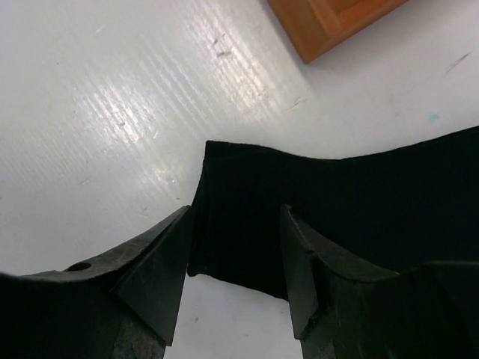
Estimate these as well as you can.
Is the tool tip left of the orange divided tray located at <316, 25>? yes
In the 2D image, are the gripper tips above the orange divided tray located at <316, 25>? no
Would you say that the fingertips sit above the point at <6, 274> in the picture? yes
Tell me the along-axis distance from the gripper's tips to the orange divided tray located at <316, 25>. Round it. 0.05 m
